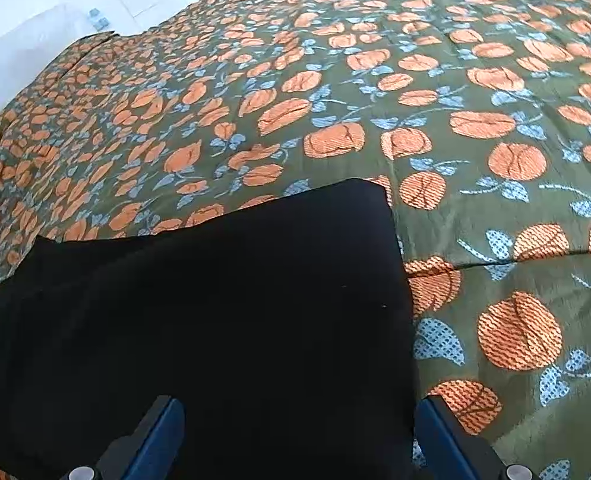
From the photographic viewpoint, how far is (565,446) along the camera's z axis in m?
0.085

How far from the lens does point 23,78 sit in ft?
3.407

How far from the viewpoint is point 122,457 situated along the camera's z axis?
69 mm

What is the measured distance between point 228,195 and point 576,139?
0.259 metres

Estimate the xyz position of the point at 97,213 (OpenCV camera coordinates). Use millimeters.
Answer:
(-236, -40, 392)

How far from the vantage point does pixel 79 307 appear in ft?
0.724

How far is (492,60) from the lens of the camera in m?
0.293

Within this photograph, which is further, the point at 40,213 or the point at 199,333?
the point at 40,213

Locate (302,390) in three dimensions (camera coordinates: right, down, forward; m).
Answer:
(0.003, 0.059, 0.135)

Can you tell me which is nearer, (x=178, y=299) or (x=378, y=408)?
(x=378, y=408)

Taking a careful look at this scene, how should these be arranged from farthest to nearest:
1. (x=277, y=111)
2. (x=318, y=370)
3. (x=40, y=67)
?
(x=40, y=67)
(x=277, y=111)
(x=318, y=370)

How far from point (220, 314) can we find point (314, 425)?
3.00 inches

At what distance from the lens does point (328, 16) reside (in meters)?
0.548

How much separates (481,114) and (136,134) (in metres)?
0.489

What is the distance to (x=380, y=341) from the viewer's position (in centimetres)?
14.1

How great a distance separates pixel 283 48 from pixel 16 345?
0.500 m

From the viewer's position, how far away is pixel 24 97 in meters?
0.990

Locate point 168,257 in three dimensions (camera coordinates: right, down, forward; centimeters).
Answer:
(-7.7, 0.9, 21.5)

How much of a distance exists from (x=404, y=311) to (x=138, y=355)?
0.452ft

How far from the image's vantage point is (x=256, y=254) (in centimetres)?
19.2

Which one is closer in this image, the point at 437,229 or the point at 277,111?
the point at 437,229

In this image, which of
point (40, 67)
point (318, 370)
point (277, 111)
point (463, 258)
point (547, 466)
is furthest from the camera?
point (40, 67)

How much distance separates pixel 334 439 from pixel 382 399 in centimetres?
2.3
